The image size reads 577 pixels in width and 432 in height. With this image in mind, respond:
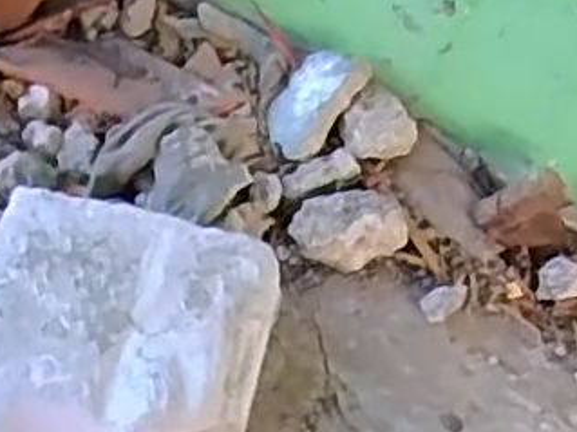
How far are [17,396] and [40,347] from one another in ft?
0.131

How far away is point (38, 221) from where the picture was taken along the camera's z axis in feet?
2.766

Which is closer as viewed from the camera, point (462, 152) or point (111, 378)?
point (111, 378)

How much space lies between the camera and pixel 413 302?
0.946 meters

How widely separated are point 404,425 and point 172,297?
8.95 inches

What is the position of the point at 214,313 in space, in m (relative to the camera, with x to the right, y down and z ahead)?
(-0.057, 0.075, 0.808)

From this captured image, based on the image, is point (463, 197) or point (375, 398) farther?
point (463, 197)

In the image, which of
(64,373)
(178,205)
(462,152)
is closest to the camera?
(64,373)

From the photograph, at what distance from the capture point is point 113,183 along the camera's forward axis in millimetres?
964

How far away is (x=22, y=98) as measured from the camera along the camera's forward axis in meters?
1.019

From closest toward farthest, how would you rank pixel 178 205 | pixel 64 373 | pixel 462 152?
pixel 64 373 → pixel 178 205 → pixel 462 152

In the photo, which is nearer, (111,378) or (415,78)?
(111,378)

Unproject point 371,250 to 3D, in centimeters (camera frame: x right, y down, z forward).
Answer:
(7.5, 3.1, 94.7)

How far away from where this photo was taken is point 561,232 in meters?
1.008

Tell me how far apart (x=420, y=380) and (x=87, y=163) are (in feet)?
1.205

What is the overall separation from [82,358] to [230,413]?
0.391ft

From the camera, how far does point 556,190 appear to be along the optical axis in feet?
3.096

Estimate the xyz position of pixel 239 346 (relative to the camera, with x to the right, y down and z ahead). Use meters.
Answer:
(-0.038, 0.101, 0.812)

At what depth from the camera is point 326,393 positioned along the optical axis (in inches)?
34.87

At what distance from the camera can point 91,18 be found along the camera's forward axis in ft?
3.618

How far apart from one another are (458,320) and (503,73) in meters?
0.230

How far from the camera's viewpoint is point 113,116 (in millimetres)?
1008

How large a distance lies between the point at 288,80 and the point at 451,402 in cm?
36.4
